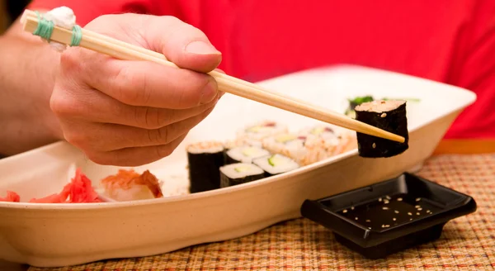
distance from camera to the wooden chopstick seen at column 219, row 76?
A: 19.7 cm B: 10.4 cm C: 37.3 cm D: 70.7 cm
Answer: C: 37.3 cm
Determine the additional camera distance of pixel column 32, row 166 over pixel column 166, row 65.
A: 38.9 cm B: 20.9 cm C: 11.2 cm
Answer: C: 11.2 cm
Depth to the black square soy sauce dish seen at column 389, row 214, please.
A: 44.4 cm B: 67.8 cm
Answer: A: 44.4 cm
